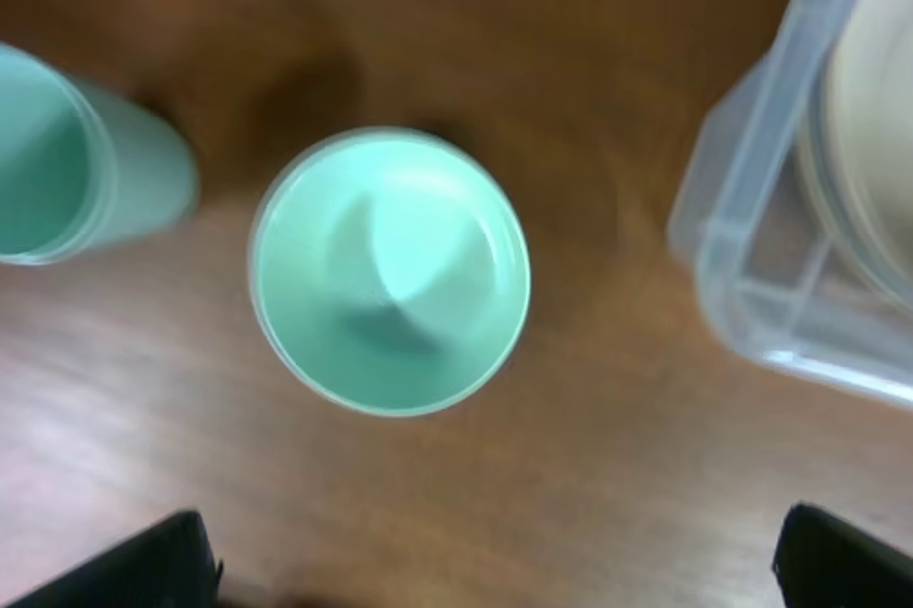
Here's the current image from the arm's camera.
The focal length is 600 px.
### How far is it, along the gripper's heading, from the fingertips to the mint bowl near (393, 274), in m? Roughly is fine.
Counting only the direction the gripper points, the mint bowl near (393, 274) is ahead of the jaw tips by 0.21 m.

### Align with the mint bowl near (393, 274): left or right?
Horizontally, the mint bowl near (393, 274) is offset from the gripper to the left.

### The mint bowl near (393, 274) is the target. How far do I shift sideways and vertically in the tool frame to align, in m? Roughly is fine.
The in-plane displacement from the gripper axis to the mint bowl near (393, 274) amounts to 0.05 m left and 0.03 m down.

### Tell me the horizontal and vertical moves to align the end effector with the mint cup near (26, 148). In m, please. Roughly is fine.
Relative to where the gripper currently aims, the mint cup near (26, 148) lies 0.21 m left and 0.03 m up.

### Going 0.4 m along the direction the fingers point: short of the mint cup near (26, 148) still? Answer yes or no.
No

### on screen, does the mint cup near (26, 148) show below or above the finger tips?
The mint cup near (26, 148) appears above the finger tips in the picture.

